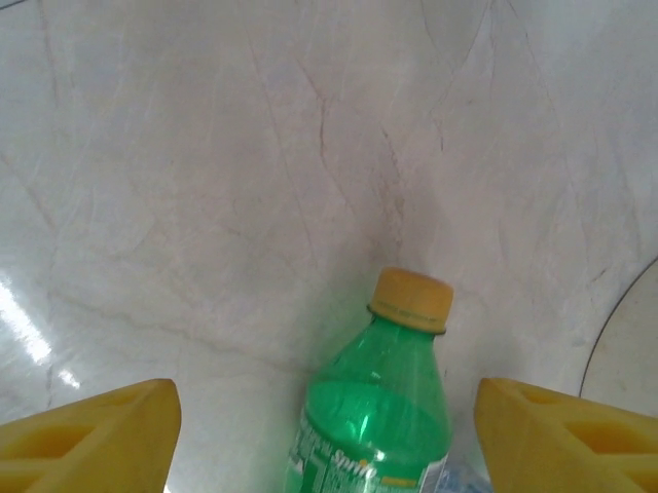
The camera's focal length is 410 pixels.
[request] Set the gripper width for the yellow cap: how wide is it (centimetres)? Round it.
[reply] It measures about 2 cm.
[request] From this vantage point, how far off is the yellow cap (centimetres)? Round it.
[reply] Around 15 cm.
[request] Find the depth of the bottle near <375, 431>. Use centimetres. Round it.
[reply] 14 cm, roughly.
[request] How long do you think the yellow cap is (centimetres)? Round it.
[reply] Probably 3 cm.
